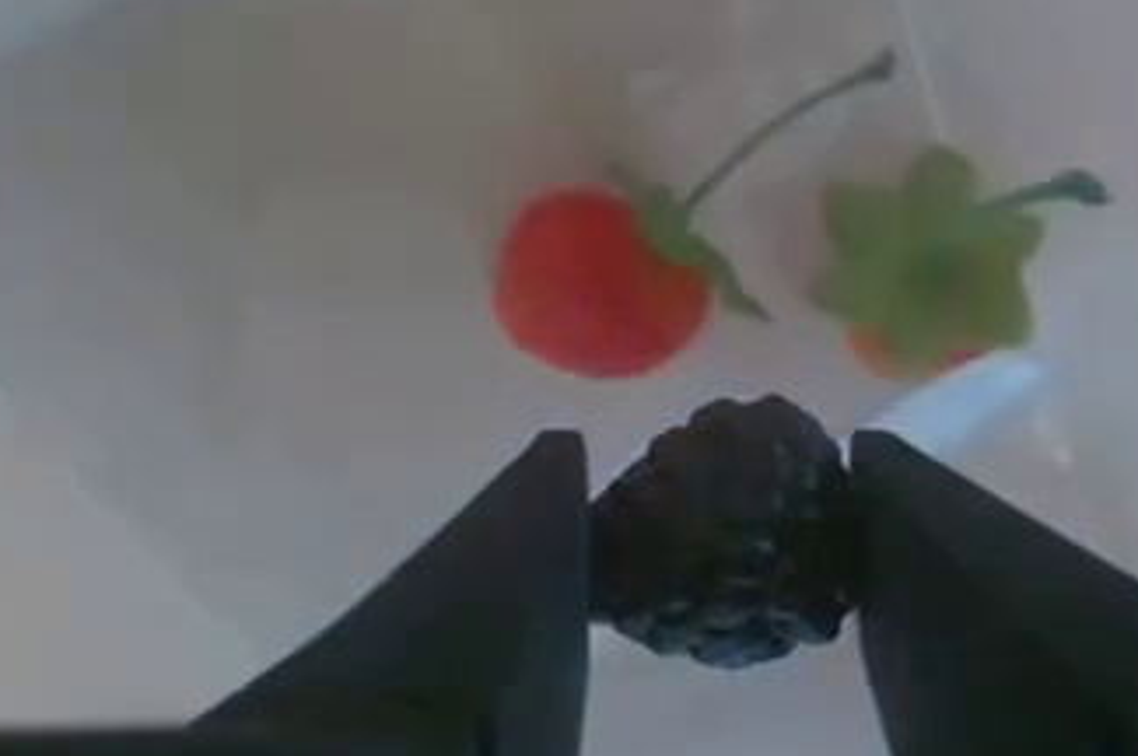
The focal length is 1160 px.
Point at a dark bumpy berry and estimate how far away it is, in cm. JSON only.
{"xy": [723, 526], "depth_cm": 10.2}
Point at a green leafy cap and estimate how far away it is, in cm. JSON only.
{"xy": [929, 253], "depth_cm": 15.4}
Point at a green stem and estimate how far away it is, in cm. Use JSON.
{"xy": [677, 229], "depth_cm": 14.3}
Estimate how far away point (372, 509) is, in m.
0.152
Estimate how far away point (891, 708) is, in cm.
10.0
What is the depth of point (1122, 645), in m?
0.066
